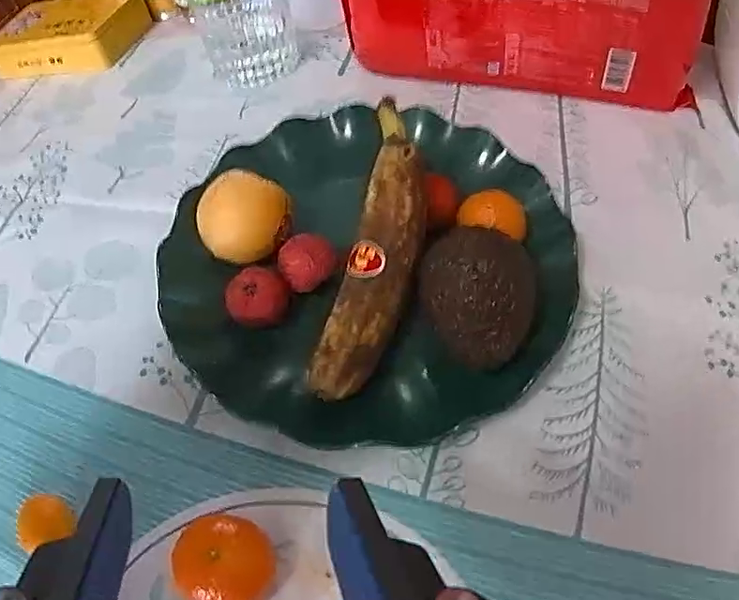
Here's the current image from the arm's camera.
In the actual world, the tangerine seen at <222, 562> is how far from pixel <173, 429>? Roughly 97 mm
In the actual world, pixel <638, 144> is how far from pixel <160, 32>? Roughly 485 mm
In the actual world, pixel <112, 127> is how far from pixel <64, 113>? Roughly 75 mm
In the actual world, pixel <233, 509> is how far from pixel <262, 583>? Roughly 56 mm
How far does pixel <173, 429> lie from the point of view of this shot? Roughly 290 mm
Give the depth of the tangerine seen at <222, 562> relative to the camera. Roughly 215 mm
